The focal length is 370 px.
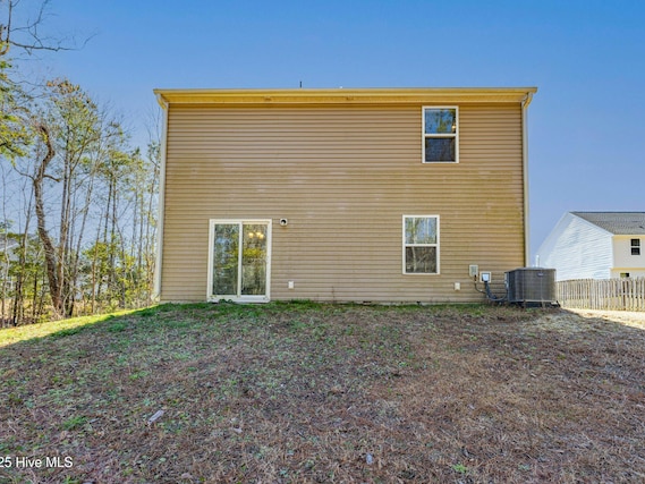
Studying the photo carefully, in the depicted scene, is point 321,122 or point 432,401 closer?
point 432,401

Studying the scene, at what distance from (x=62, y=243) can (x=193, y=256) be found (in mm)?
4236

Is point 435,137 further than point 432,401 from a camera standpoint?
Yes

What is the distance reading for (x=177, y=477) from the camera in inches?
91.3

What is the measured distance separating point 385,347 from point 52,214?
9.25m

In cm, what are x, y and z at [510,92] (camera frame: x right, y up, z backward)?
(392, 312, -768)

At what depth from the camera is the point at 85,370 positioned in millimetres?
4073

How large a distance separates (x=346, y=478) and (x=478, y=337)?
11.2 feet

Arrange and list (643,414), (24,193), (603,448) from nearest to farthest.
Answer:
(603,448) → (643,414) → (24,193)

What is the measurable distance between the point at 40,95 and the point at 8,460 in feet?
29.7

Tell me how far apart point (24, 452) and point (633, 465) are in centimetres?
401

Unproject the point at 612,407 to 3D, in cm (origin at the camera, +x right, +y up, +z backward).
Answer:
(241, -137, -303)

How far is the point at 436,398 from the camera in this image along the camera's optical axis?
3234mm

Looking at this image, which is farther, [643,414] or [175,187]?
[175,187]

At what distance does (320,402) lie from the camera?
3237mm

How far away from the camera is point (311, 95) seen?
8025mm

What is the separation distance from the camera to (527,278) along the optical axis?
6.95 meters

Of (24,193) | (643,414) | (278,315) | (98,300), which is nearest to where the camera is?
(643,414)

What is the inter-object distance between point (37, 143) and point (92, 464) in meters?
9.24

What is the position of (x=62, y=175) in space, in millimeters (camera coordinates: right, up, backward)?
(-6534, 1689, -9625)

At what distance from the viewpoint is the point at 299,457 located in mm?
2473

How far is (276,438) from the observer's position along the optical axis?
269 cm

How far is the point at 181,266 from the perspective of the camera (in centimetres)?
800
